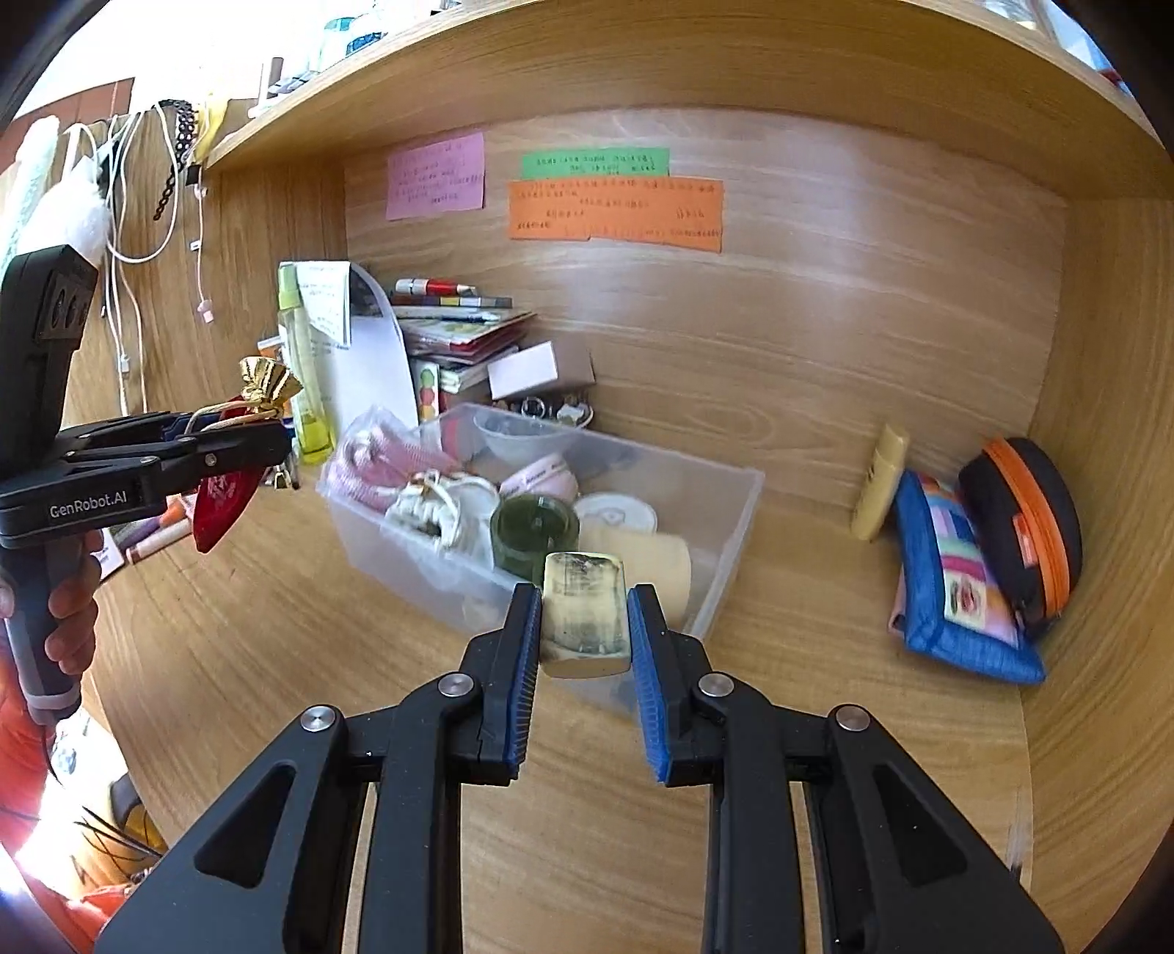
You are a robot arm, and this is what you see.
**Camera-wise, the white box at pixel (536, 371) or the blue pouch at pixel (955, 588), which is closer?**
the blue pouch

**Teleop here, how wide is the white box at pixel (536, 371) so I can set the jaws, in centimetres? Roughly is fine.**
roughly 4 centimetres

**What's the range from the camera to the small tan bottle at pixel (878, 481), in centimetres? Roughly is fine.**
roughly 31 centimetres

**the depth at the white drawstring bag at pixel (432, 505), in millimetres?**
roughly 248 millimetres

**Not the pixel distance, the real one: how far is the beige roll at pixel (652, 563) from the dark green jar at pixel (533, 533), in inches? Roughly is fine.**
roughly 3 inches

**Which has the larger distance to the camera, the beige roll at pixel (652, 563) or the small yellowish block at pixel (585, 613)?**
the beige roll

